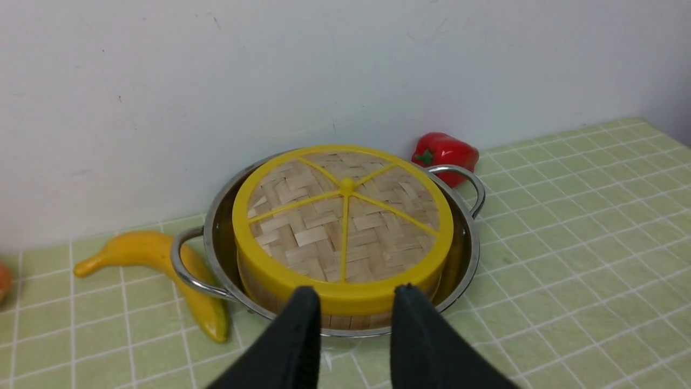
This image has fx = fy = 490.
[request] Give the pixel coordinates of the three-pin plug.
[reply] There isn't a three-pin plug in this view.
[request] Which is the more faraway one, the spot at (434, 332) or the spot at (120, 267)? Use a full sentence.
[reply] Between the spot at (434, 332) and the spot at (120, 267), the object deeper in the scene is the spot at (120, 267).
[request] please estimate depth for the spot at (675, 371)
Measure in cm. Use a full sentence.
[reply] The range from the camera to the spot at (675, 371) is 47.9 centimeters.
[request] At which pixel can you see the lid, and how far away, in cm?
[reply] (345, 216), 45.0 centimeters
